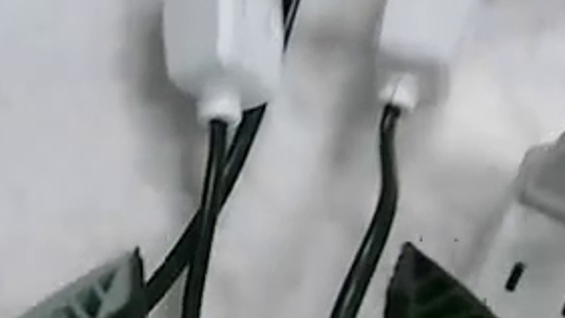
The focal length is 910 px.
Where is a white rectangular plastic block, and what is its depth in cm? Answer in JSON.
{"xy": [222, 21], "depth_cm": 20.1}
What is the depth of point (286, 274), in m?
0.204
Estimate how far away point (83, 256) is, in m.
0.216
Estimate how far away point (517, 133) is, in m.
0.202
